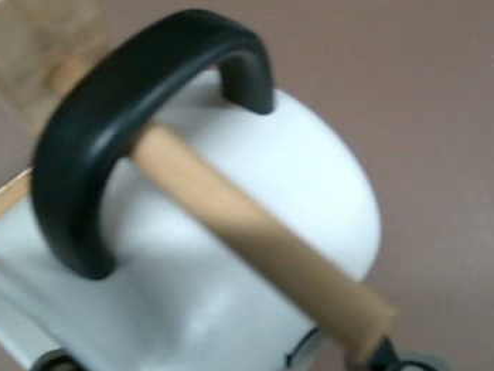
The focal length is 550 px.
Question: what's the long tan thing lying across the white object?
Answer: It's a wooden stick or handle.

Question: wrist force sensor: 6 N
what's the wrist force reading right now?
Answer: The wrist force sensor reads 6 N.

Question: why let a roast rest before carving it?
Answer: Resting helps the meat keep its juices when it's cut.

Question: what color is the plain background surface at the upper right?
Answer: Brownish

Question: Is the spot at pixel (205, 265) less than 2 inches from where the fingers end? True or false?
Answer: false

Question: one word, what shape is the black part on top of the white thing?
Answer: Arched

